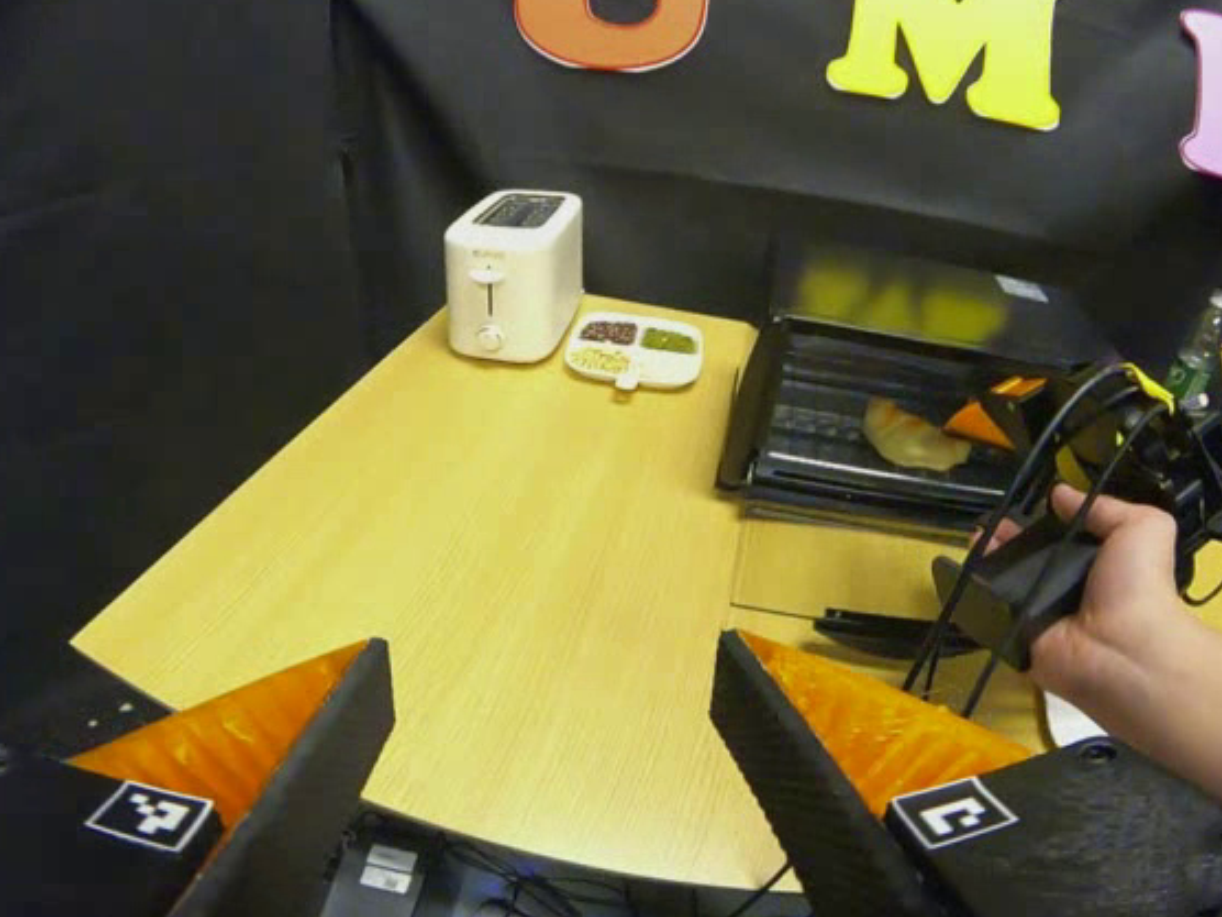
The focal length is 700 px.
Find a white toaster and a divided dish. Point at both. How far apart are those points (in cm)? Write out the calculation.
White toaster: pixel (513, 273), depth ≈ 66.6 cm
Divided dish: pixel (636, 350), depth ≈ 73.6 cm
Offset in the image plane ≈ 15.0 cm
Depth offset = 73.6 - 66.6 = 7.0 cm
Total distance = √(offset in the image plane² + depth offset²) = √(15.0² + 7.0²) = 16.6 cm
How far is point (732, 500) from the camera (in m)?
0.545
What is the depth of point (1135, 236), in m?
0.727
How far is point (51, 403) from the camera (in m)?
0.601
